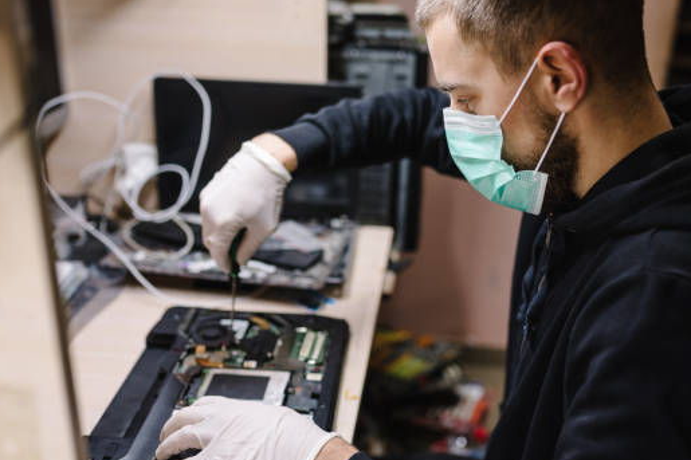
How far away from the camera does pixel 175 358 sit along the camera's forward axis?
1.05 meters

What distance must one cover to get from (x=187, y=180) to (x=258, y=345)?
1.97 feet

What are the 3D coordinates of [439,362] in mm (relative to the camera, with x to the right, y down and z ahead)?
(307, 435, 2098)

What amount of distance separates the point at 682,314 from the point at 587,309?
10 centimetres

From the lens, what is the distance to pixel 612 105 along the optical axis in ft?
2.59

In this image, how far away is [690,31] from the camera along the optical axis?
2.17 metres

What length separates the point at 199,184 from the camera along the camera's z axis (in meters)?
1.54

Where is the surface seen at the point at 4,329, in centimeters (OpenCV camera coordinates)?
(-20, 6, 37)

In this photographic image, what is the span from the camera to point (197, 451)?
87 cm

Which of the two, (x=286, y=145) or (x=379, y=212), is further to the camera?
(x=379, y=212)

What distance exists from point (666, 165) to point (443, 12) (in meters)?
0.35

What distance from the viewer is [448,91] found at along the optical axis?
927 mm

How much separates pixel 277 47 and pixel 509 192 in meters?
0.81

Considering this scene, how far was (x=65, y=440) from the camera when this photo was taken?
39cm

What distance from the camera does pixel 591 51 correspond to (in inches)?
30.2

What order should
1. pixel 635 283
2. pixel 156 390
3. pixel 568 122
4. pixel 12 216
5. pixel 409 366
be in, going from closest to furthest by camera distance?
pixel 12 216 < pixel 635 283 < pixel 568 122 < pixel 156 390 < pixel 409 366

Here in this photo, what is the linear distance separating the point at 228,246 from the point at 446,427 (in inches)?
45.5

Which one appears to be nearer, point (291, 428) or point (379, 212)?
point (291, 428)

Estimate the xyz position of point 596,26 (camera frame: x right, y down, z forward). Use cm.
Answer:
(30, -24, 76)

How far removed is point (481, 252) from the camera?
7.17ft

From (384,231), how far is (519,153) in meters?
0.74

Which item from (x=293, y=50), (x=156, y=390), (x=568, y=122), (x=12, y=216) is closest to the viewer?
(x=12, y=216)

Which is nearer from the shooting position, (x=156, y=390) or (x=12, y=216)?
(x=12, y=216)
